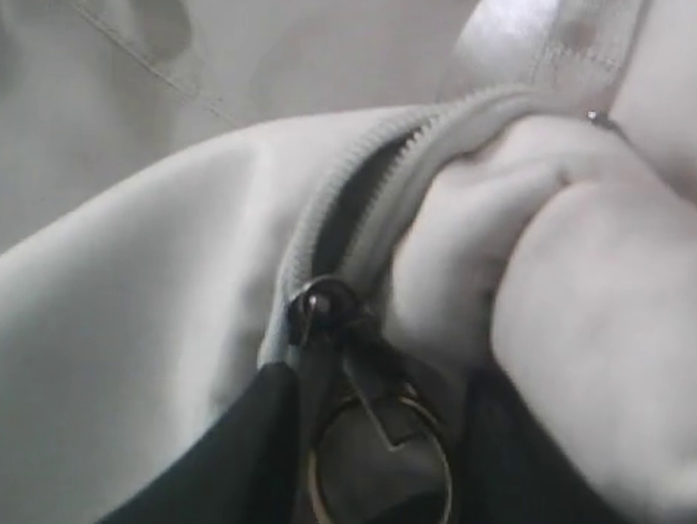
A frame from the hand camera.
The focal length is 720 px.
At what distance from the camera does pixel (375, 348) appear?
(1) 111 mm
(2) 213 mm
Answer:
1
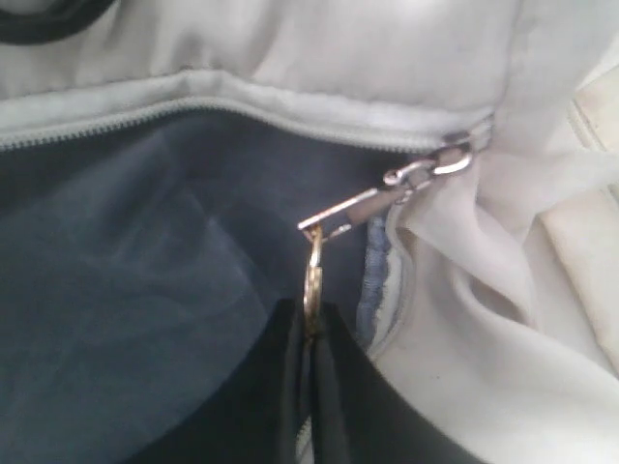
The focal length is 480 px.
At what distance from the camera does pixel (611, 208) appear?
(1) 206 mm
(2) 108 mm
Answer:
1
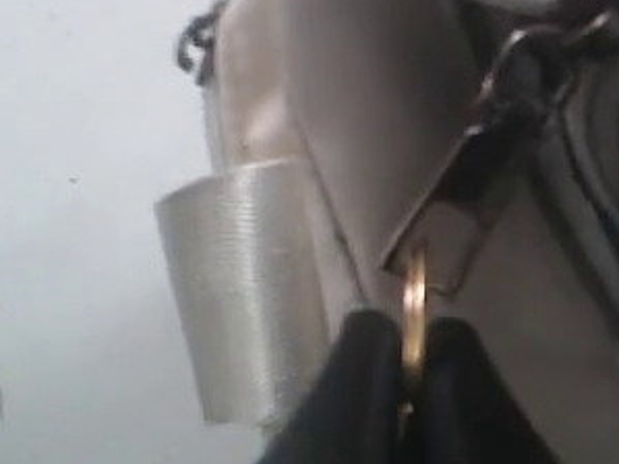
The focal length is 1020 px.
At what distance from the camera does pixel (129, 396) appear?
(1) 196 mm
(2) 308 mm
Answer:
2
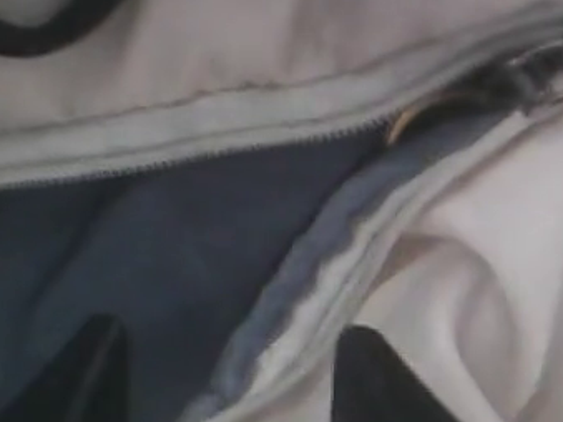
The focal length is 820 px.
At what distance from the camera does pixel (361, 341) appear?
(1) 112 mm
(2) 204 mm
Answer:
1
